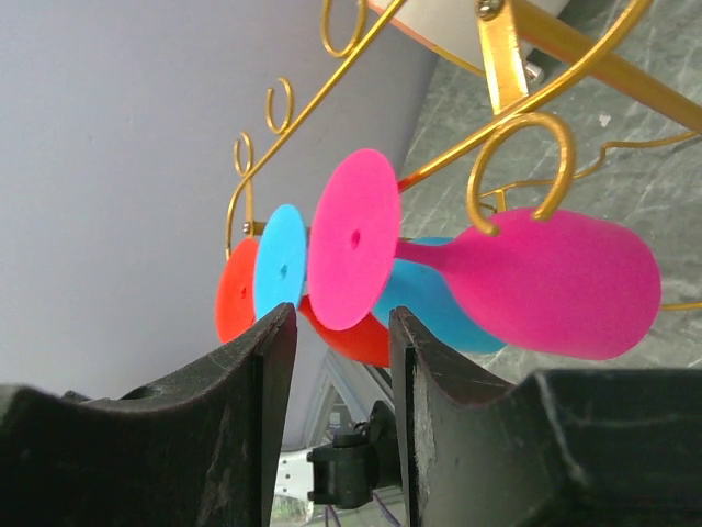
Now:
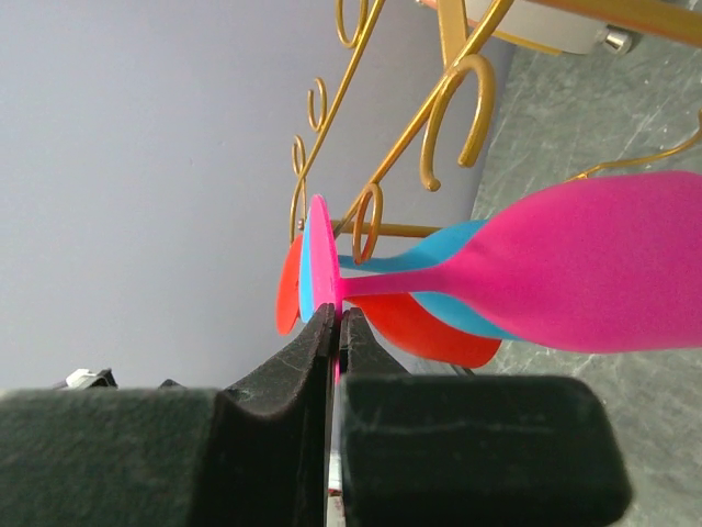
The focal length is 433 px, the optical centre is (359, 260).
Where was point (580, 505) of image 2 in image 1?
on the gripper
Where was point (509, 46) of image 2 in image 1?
[433, 57]
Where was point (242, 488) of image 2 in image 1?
on the gripper
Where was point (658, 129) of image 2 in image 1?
hidden
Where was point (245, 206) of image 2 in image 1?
[153, 194]
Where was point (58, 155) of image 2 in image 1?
out of view
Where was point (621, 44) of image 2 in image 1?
[536, 75]
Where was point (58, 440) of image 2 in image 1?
on the gripper
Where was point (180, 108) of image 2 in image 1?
[80, 76]
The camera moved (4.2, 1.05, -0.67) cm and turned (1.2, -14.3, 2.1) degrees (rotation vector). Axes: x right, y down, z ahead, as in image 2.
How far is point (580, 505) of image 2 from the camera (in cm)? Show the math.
In image 1: it moves with the camera, so can't triangulate
Estimated depth ≈ 2.9 cm
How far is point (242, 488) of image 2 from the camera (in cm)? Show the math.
In image 1: it moves with the camera, so can't triangulate
Estimated depth ≈ 3.7 cm
